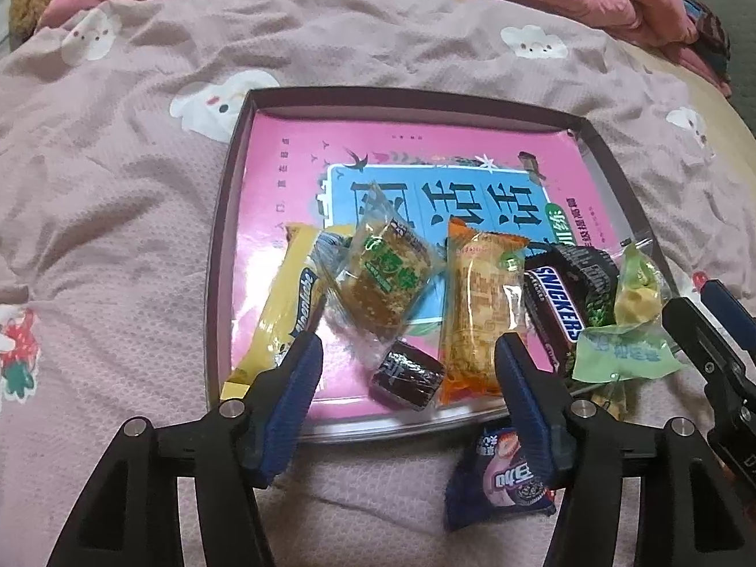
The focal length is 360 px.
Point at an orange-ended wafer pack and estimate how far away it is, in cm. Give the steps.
Pixel: (479, 307)
Edge pixels: (444, 310), (523, 316)
Size in the image = sqrt((523 - 444)^2 + (316 - 310)^2) = 79 px
Actual size: about 4.3 cm
Distance = focal length * actual size / size in the image = 360 * 4.3 / 79 = 19.6 cm
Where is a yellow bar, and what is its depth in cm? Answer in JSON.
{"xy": [286, 307], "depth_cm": 15.1}
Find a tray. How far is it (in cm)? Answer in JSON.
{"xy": [221, 221], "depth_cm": 17.3}
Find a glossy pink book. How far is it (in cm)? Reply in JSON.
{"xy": [419, 153], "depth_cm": 26.0}
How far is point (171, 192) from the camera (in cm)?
19.0
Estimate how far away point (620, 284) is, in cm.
19.1
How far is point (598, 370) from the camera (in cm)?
17.1
